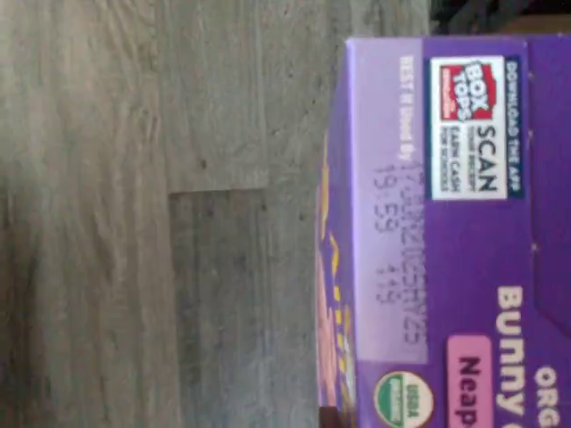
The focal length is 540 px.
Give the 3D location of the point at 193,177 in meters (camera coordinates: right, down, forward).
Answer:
(-0.084, -0.039, 0.452)

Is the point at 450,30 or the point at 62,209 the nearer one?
the point at 450,30

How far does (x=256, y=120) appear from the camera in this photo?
452 mm

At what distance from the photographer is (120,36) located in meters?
0.45

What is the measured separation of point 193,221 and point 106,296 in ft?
0.31

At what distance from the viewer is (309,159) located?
0.45 metres

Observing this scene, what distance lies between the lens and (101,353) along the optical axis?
1.495 feet

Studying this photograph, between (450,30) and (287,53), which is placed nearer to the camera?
(450,30)

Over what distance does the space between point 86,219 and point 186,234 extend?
0.08 metres

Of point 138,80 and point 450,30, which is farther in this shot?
point 138,80

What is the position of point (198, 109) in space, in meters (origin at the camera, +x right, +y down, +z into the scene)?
(-0.079, -0.096, 0.450)

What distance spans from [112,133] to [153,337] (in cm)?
17.4

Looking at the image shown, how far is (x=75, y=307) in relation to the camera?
0.45m

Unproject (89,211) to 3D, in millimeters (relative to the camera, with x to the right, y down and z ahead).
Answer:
(-170, -10, 452)

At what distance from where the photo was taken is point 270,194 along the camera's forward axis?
454 millimetres

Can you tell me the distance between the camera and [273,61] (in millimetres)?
450

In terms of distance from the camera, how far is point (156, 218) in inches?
17.84

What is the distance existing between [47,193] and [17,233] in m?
0.04

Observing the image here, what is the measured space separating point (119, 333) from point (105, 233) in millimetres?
86

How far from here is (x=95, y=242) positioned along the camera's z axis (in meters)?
0.45

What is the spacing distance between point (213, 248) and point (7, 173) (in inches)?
7.10
